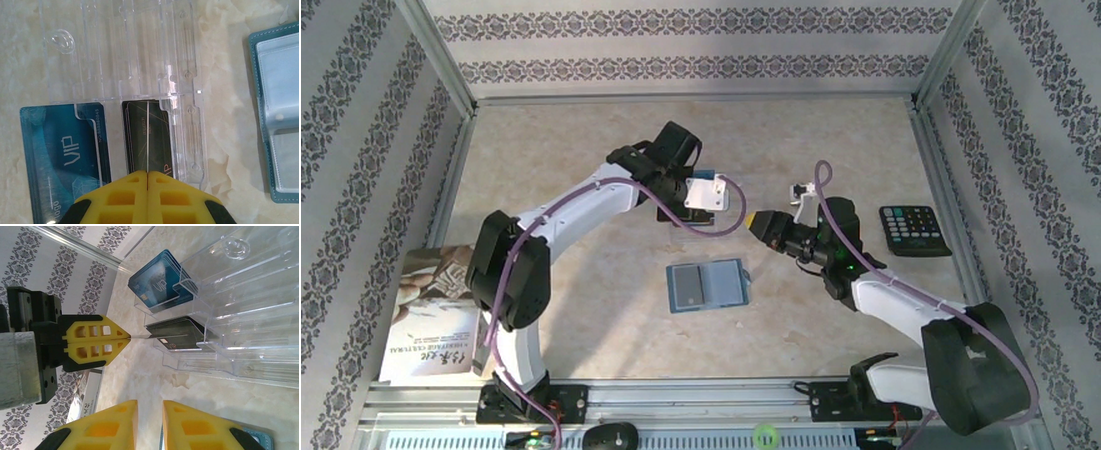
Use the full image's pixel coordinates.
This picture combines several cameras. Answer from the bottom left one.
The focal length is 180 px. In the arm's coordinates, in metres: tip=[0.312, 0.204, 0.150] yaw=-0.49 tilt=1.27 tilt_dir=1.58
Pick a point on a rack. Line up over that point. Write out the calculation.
Rack: at (243, 295)
Spot straight below the gripper: (284, 424)
Offset right in the picture ≈ 0.007 m (measured in the arm's xy plane; from this camera angle, the point appears left of the landing spot)
Offset up in the picture ≈ 0.144 m
Picture right, in the arm's axes = (cos(yaw), sin(yaw)) = (cos(-0.49), sin(-0.49)) = (0.882, -0.471)
Picture up, in the arm's axes = (-sin(yaw), cos(yaw)) = (0.471, 0.882)
Move = offset right × picture right + offset up × picture up = 0.007 × (0.882, -0.471) + 0.144 × (0.471, 0.882) = (0.074, 0.124) m
Target = tip + move = (0.312, 0.204) + (0.074, 0.124) = (0.386, 0.328) m
Length of the move = √(0.074² + 0.124²) = 0.144 m
Lined up already (within 0.02 m)? 0.144 ≥ 0.02, so no
